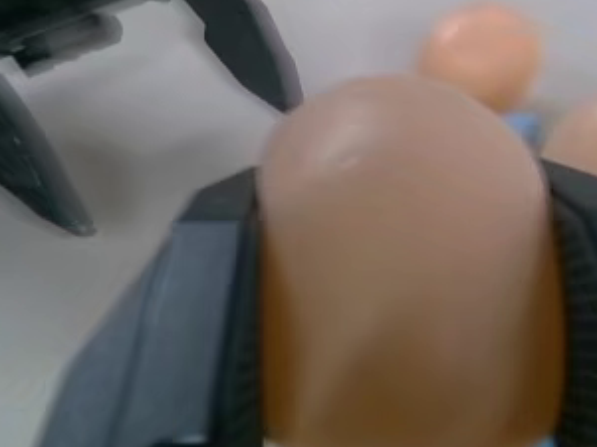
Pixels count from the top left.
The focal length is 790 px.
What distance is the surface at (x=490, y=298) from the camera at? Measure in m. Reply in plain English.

The camera sees the surface at (x=490, y=298) at a depth of 0.077 m.

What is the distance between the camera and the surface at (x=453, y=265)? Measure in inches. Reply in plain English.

The surface at (x=453, y=265) lies at roughly 3.0 in from the camera.

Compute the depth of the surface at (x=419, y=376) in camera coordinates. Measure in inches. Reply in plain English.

Along the camera's viewing axis, the surface at (x=419, y=376) is 3.0 in out.

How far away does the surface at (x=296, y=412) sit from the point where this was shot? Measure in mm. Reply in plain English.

The distance between the lens and the surface at (x=296, y=412) is 79 mm.

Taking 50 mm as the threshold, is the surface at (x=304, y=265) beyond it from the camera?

Yes

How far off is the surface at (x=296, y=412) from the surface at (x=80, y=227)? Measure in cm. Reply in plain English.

The actual distance between the surface at (x=80, y=227) and the surface at (x=296, y=412) is close to 15.3 cm.

